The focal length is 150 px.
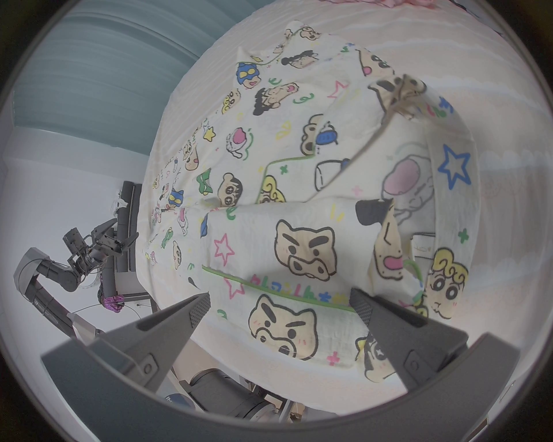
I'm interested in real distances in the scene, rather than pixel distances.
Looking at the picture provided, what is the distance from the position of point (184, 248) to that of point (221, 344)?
14.9cm

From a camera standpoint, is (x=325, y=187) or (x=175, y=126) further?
(x=175, y=126)

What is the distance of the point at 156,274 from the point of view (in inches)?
13.08

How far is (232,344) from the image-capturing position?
5.93 inches

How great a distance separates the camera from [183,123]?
35.7 cm

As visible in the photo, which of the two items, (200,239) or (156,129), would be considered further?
(156,129)

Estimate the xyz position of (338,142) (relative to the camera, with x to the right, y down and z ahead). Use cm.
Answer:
(4.3, -5.4, 9.0)

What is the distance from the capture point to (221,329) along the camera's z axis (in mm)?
163

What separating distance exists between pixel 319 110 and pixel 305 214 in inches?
3.96

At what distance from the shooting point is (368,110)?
0.07m

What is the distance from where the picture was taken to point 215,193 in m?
0.19

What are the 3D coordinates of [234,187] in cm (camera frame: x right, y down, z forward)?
(-4.8, -3.9, 16.8)

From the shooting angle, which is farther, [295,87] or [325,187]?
[295,87]

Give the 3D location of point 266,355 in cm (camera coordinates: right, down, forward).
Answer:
(-0.9, 13.8, 12.2)

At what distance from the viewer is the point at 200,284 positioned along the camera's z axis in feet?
0.55

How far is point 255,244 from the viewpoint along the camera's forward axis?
0.12 m

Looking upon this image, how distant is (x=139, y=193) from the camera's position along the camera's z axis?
1.55 meters

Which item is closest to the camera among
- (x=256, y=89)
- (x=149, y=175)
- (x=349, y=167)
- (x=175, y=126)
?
(x=349, y=167)

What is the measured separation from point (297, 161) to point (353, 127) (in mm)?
50

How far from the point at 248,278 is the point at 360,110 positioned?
0.15 meters

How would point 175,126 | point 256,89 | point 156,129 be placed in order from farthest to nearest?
1. point 156,129
2. point 175,126
3. point 256,89

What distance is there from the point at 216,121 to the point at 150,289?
556 mm

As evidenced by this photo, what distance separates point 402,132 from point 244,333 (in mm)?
232
